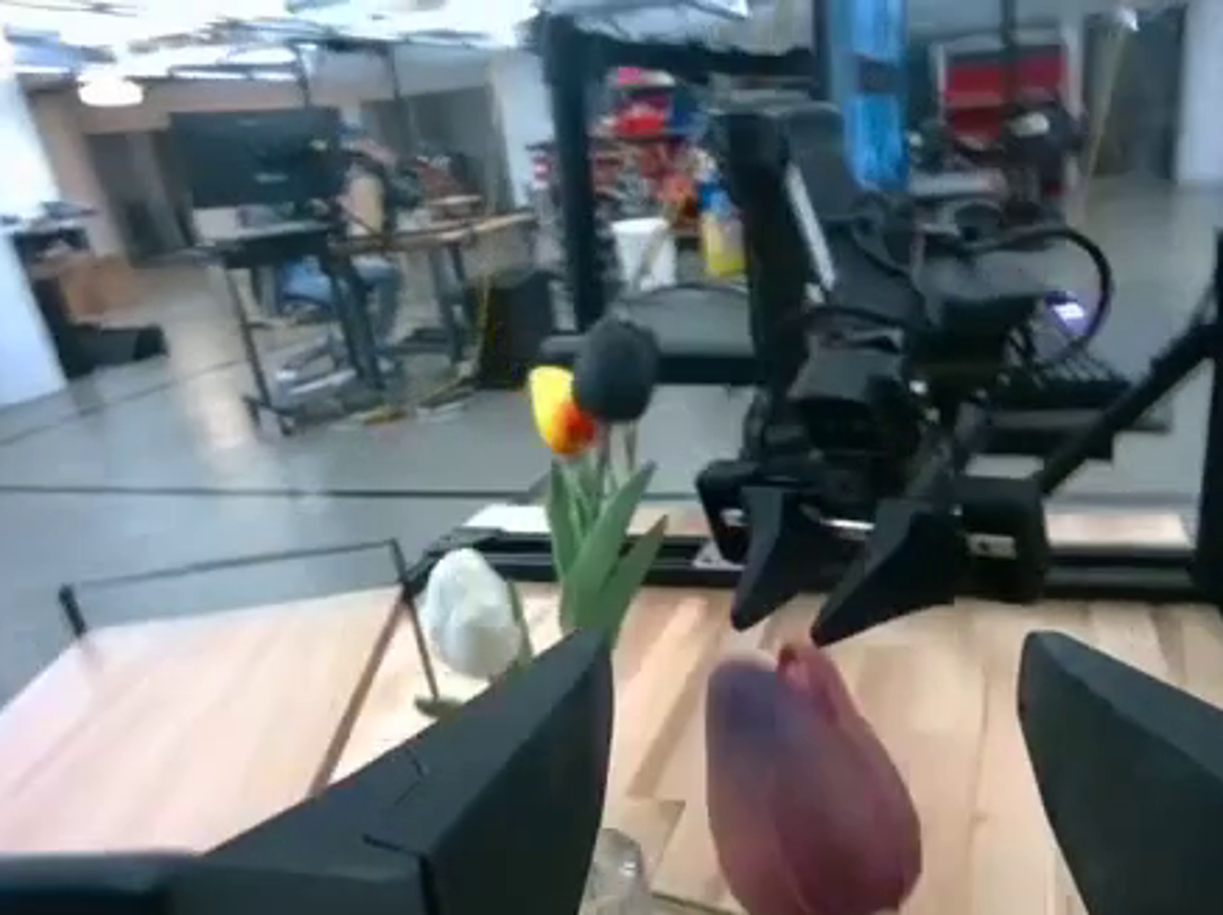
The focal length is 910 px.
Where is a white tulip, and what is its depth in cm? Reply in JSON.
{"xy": [471, 628], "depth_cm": 30.8}
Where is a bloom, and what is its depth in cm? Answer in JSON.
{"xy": [566, 423], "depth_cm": 43.4}
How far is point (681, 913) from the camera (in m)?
0.52
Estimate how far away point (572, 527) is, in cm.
42.8
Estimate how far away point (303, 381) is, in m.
4.62
